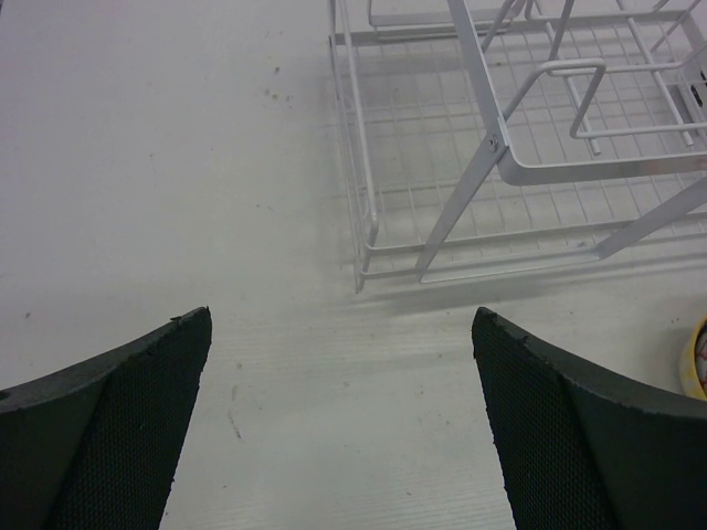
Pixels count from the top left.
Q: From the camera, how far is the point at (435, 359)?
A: ~38.0 centimeters
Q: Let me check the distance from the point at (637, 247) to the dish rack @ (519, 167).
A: ~34.0 centimeters
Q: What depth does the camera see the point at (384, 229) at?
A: ~42.1 centimeters
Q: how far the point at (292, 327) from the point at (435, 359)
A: ~13.0 centimeters
